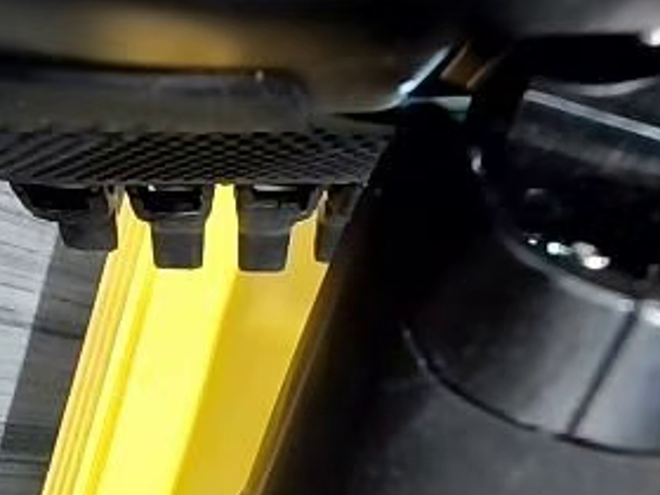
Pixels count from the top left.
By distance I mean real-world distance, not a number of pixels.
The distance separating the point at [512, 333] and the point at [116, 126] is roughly 4.2 centimetres.
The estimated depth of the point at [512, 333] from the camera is 6.6 centimetres.
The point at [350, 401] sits 7.3 centimetres from the camera.
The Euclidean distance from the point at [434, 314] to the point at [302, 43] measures 2.8 centimetres.
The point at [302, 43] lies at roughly 5.6 centimetres from the camera.
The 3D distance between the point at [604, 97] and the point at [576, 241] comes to 1.4 centimetres.
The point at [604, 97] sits 7.3 centimetres from the camera.
